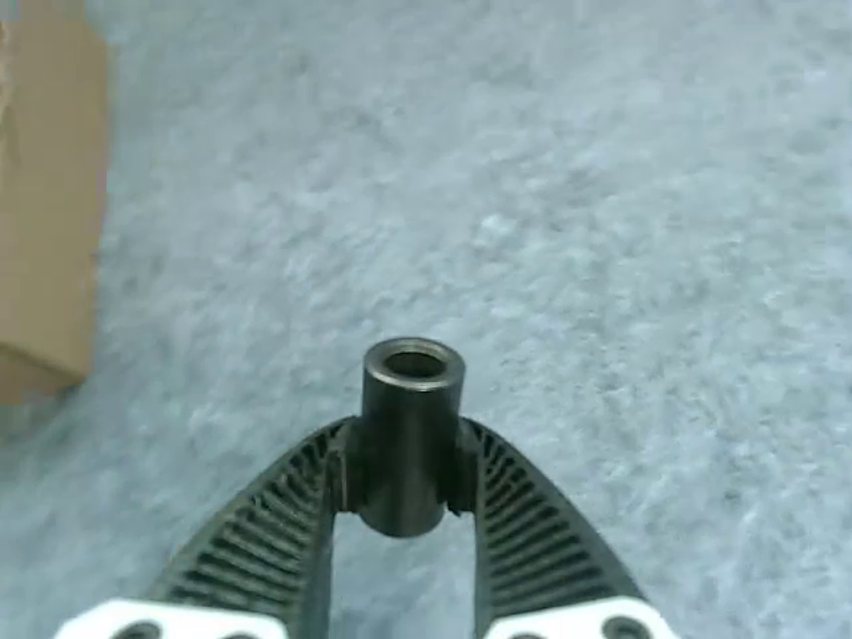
(1) From this photo, how wide is the dark sleeve? Answer in a sentence.
Solution: The dark sleeve has a width of 0.021 m.
(2) Give an estimate of the overall length of the dark sleeve. Answer in a sentence.
Solution: The estimated length of the dark sleeve is 0.039 m.
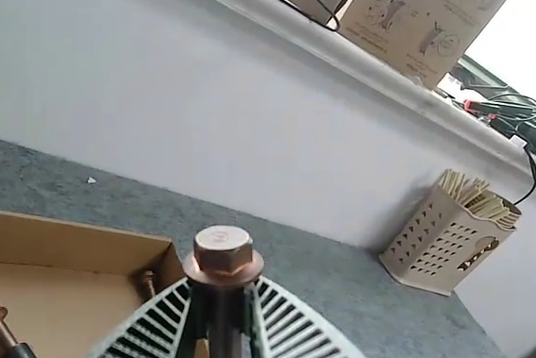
(3) From this photo, how wide is the beige perforated holder? Answer in a sentence.
Solution: The beige perforated holder has a width of 0.137 m.
